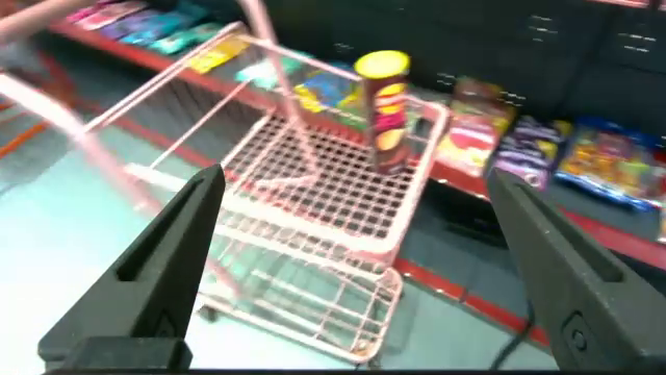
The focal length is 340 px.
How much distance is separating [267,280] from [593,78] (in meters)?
1.036

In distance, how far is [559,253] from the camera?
0.084 metres

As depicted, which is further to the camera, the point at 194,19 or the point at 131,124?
the point at 131,124

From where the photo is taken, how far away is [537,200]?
0.330 feet

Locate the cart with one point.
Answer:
(311, 188)

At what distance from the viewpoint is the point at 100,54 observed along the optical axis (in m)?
2.005

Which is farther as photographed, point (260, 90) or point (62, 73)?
point (62, 73)

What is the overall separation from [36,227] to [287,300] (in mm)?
1150

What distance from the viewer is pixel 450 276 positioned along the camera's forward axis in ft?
3.367

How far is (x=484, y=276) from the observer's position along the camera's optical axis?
1024 mm

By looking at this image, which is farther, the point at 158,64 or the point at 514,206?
the point at 158,64

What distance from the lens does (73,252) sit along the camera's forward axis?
1.311 m

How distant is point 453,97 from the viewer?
0.930 metres

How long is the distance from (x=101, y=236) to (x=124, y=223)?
3.77 inches

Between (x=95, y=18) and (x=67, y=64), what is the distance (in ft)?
3.283

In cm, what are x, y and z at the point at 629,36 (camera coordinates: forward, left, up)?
(68.1, -58.9, 31.6)

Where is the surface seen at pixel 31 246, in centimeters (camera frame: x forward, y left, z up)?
(134.3, 120.6, -20.4)

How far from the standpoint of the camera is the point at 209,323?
1.065 meters
